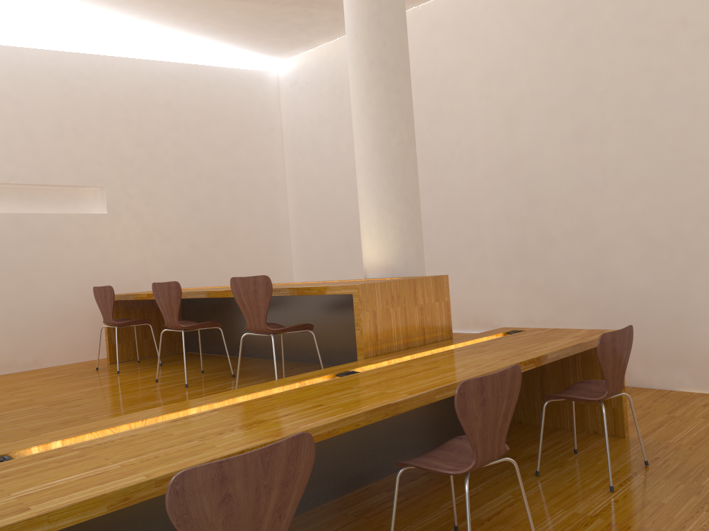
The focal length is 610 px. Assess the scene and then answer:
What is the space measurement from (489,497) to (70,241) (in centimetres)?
453

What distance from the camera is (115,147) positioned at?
6.02 meters

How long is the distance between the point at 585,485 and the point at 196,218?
4.93 meters

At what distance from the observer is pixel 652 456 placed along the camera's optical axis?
3.11 metres

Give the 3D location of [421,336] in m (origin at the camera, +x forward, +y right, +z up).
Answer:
(3.44, 0.37, -0.40)

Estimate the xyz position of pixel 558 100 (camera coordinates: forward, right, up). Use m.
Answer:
(4.97, 1.65, 1.34)

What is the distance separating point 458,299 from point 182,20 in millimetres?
3800

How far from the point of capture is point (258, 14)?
5.92 metres

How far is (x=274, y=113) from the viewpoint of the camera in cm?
742

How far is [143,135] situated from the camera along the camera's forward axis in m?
6.23

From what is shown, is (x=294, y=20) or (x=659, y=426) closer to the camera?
(x=659, y=426)

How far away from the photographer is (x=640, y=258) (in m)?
4.58

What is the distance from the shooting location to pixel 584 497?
267cm

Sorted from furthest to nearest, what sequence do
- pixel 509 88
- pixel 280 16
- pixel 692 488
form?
pixel 280 16, pixel 509 88, pixel 692 488

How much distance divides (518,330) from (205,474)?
112 inches

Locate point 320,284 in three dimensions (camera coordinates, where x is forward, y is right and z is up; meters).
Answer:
(3.60, -0.20, -0.11)

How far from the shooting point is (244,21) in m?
6.08

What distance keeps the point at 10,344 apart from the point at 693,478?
203 inches

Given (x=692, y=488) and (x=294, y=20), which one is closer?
(x=692, y=488)

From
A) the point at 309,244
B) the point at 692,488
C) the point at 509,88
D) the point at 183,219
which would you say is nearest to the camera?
the point at 692,488

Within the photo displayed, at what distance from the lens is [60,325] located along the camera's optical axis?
5.57m

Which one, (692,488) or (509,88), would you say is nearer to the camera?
(692,488)

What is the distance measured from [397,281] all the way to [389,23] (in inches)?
72.8
